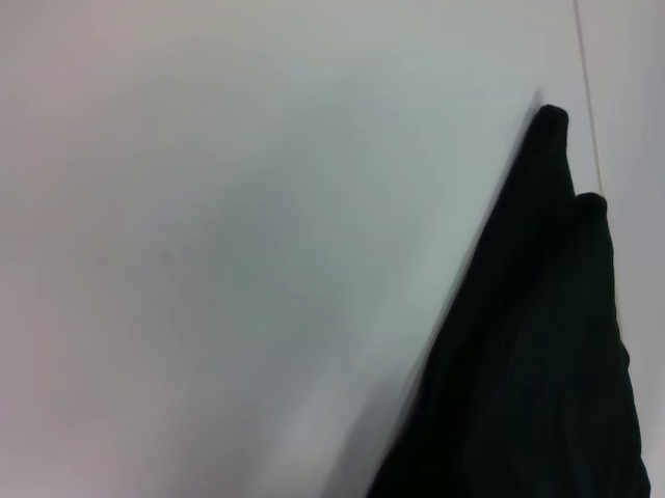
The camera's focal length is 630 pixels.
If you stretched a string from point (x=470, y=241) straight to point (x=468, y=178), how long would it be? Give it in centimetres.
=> 2.2 cm
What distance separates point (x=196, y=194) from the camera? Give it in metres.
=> 0.124 m
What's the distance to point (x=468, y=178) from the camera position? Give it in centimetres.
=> 22.2 cm
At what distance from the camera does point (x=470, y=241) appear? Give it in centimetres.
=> 22.6 cm
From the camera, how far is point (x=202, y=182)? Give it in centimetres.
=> 12.5 cm
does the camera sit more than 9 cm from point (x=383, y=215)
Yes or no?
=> Yes
